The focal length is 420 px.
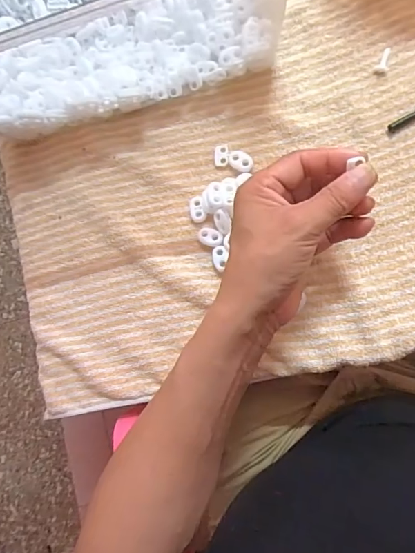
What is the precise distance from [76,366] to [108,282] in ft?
0.264

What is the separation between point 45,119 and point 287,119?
210 mm

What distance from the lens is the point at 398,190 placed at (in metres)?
0.353

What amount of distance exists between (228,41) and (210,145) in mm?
84

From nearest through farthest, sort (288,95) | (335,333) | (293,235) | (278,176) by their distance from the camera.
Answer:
(293,235) → (278,176) → (335,333) → (288,95)

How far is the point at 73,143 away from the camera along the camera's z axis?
0.417 metres

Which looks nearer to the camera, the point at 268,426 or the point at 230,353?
the point at 230,353

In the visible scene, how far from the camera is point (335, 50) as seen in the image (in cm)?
38.1

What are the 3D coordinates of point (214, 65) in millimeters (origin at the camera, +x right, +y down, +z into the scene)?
(6, -179, 377)

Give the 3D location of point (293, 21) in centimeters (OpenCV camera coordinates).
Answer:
(7.5, -22.2, 39.1)

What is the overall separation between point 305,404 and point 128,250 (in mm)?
223

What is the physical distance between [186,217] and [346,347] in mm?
175

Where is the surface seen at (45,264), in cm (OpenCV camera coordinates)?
(-15.2, -1.1, 39.9)

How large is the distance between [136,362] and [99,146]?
20.7 centimetres

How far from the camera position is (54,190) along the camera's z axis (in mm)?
412

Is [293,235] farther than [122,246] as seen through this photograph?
No

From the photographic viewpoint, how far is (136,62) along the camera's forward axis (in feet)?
1.292

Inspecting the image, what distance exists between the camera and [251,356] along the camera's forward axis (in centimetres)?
29.4

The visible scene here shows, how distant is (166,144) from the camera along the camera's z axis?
1.298 ft

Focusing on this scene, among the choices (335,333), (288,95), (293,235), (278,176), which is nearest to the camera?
(293,235)

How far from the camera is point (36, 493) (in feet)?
2.811

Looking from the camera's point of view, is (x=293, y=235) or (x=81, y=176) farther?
(x=81, y=176)

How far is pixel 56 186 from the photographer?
0.414 meters
